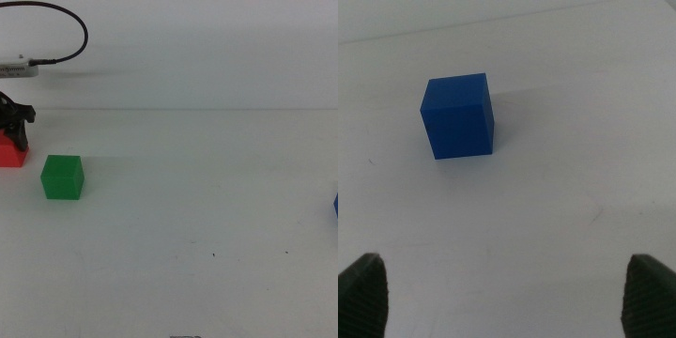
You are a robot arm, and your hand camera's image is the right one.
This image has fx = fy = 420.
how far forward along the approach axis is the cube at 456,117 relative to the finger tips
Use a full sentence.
The axial distance from the jaws to the cube at 456,117 is 229 mm.
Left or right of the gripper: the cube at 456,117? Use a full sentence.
With the gripper as reference, the cube at 456,117 sits to the left.
